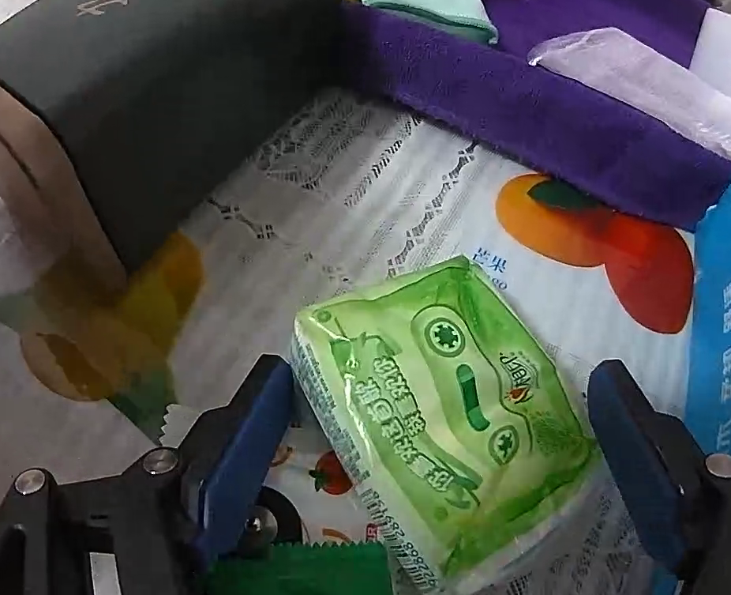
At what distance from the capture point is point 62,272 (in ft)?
0.445

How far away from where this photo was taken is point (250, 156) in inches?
6.49

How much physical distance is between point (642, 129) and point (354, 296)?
0.116 meters

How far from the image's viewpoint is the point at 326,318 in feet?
0.359

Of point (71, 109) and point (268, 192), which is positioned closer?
point (71, 109)

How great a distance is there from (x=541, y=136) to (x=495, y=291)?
7.1 cm

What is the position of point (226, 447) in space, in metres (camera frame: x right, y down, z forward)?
(-0.026, 0.028, 0.085)

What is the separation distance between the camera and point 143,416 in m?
0.119

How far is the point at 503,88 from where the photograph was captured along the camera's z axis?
0.151 metres

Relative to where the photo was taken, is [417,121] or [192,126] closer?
[192,126]

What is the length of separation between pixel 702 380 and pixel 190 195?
169 mm

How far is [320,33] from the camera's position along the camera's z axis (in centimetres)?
15.0

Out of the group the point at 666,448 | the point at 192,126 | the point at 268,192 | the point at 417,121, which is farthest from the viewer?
the point at 417,121

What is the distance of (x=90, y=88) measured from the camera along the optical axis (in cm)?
9.0

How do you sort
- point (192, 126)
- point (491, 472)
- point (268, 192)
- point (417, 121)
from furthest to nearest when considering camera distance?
point (417, 121) → point (268, 192) → point (192, 126) → point (491, 472)

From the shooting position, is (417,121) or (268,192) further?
(417,121)

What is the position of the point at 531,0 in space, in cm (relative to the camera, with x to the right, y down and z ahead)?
(9.7, -18.0, 24.3)

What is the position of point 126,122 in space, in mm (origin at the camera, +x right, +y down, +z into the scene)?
(-58, -39, 100)

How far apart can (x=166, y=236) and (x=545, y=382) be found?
0.381 feet

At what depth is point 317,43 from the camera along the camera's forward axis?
0.152 meters

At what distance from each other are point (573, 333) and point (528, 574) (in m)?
0.075

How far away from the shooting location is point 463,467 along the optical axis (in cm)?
9.7

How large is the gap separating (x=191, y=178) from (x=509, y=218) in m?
0.105
